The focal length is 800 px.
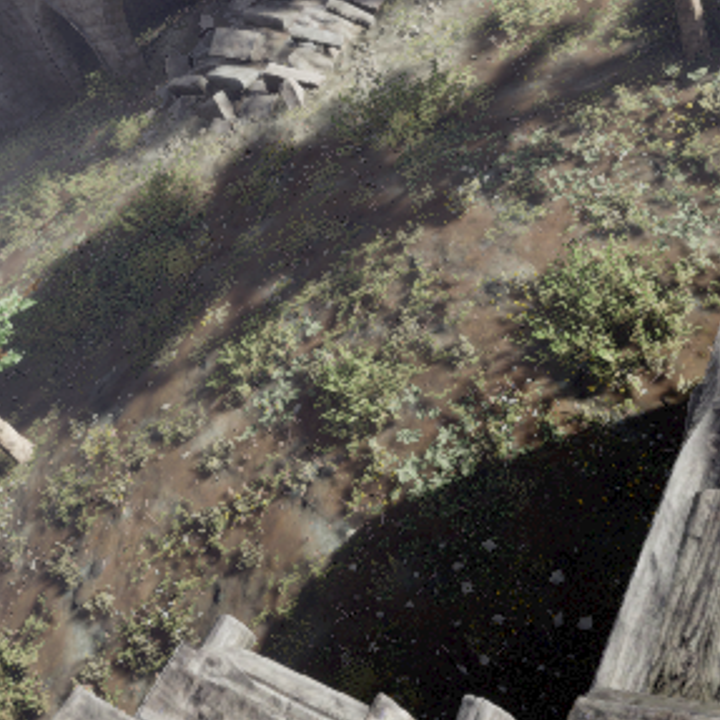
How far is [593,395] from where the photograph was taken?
9.30 m

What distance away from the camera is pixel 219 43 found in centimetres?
1681

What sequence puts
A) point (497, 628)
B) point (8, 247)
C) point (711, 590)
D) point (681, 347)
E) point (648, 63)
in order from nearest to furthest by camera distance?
1. point (711, 590)
2. point (497, 628)
3. point (681, 347)
4. point (648, 63)
5. point (8, 247)

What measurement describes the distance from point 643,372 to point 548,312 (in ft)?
4.52

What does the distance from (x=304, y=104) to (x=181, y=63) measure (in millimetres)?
4433

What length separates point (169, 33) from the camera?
19880 mm

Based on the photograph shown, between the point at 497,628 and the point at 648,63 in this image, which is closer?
the point at 497,628

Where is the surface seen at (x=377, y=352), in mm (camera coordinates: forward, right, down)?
(10800, 198, -168)

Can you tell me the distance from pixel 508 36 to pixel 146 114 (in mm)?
8825

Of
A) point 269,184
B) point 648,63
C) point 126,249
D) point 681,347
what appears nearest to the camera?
point 681,347

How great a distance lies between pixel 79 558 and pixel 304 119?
8641 millimetres

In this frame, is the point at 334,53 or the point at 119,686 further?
the point at 334,53

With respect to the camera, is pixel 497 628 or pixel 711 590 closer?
pixel 711 590

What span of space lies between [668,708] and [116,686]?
316 inches

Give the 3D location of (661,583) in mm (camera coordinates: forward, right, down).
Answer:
(4017, 1376, 995)

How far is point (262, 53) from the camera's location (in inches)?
645

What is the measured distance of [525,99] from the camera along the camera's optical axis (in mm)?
12496

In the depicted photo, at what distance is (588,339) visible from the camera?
30.4 feet

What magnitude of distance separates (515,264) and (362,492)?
141 inches

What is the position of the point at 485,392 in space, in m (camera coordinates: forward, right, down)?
(9.75, 1.44, 0.31)

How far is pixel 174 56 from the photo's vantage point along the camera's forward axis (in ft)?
58.2

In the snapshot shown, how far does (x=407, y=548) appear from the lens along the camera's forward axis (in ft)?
30.0

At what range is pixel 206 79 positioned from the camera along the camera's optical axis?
56.2 feet
